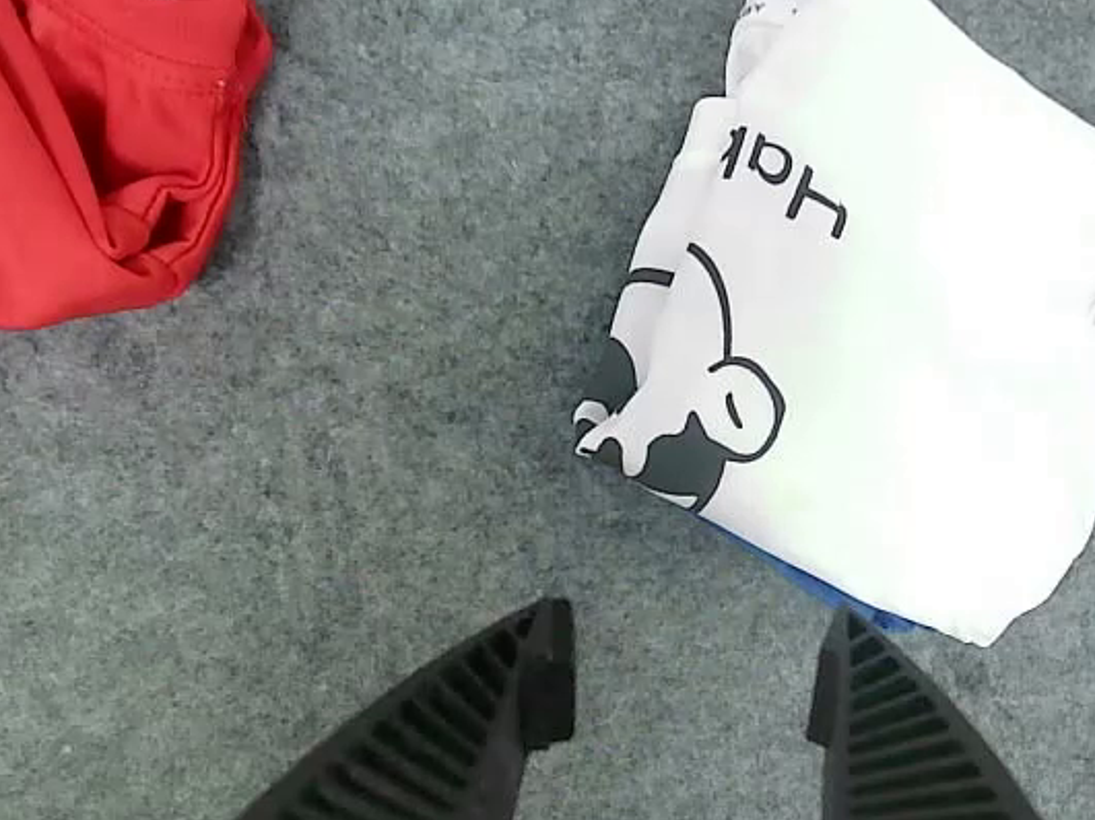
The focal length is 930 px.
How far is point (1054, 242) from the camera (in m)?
0.265
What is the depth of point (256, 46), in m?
0.247
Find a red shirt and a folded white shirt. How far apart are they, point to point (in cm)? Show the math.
Red shirt: pixel (83, 169), depth ≈ 22.3 cm
Folded white shirt: pixel (931, 353), depth ≈ 25.7 cm
Offset across the image ≈ 21.6 cm
Depth offset = 25.7 − 22.3 = 3.4 cm
Distance = √(offset across the image² + depth offset²) = √(21.6² + 3.4²) = 21.9 cm
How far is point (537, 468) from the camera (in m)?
0.281
